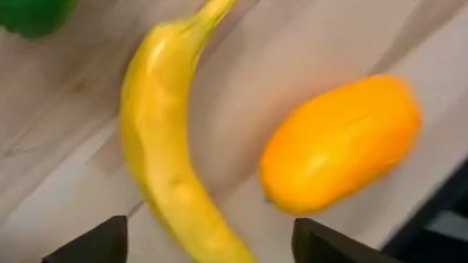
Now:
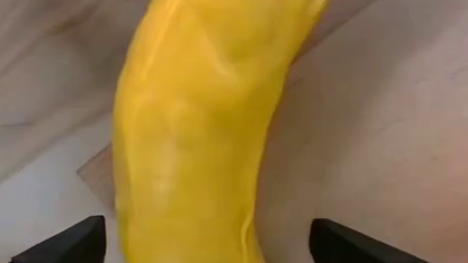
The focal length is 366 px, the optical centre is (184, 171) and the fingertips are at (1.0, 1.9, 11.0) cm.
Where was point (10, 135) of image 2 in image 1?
[48, 151]
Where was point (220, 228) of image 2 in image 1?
[179, 162]
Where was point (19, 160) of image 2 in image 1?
[54, 163]
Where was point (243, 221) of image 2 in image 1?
[186, 159]
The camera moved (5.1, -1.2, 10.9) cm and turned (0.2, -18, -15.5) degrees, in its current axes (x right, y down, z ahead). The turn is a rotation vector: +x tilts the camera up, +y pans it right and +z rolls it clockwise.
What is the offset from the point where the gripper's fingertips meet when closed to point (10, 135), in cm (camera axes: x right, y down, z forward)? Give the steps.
Match in image 1: (48, 151)
Lens distortion: small
Without the rotation = (48, 151) rotated by (-0.2, 18, 15.5) degrees = (177, 135)
Disparity in x = 177 − 10 = 167 px
Pixels from centre = 177 − 184 = -7 px
Depth = (focal length × move right − pixels from centre × move ahead) ÷ disparity = (366 × 5.1 − (-7) × 10.9) ÷ 167 = (1866.6 − (-76.3)) ÷ 167 = 1942.9 ÷ 167 = 11.6 cm
Right of the camera = (x − centre x) × depth ÷ focal length = (10 − 184) × 11.6 ÷ 366 = -5.5 cm
Down from the camera = (y − centre y) × depth ÷ focal length = (135 − 171) × 11.6 ÷ 366 = -1.1 cm
From the fingertips = (right, down, depth) − fingertips = (-5.5, -1.1, 11.6) − (1.0, 1.9, 11.0) = (-6.5, -3.0, 0.6) cm
If I closed now, would that point be between the fingertips? no
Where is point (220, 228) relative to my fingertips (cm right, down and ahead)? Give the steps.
Match in image 1: (179, 162)
Lens distortion: small
Without the rotation = (179, 162) rotated by (-0.2, 18, 15.5) degrees = (299, 178)
Disparity in x = 299 − 220 = 79 px
Pixels from centre = 299 − 184 = 115 px
Depth = (focal length × move right − pixels from centre × move ahead) ÷ disparity = (366 × 5.1 − 115 × 10.9) ÷ 79 = (1866.6 − 1253.5) ÷ 79 = 613.1 ÷ 79 = 7.8 cm
Right of the camera = (x − centre x) × depth ÷ focal length = (220 − 184) × 7.8 ÷ 366 = 0.8 cm
Down from the camera = (y − centre y) × depth ÷ focal length = (228 − 171) × 7.8 ÷ 366 = 1.2 cm
From the fingertips = (right, down, depth) − fingertips = (0.8, 1.2, 7.8) − (1.0, 1.9, 11.0) = (-0.2, -0.7, -3.2) cm
If I closed now, would that point be between the fingertips? maybe
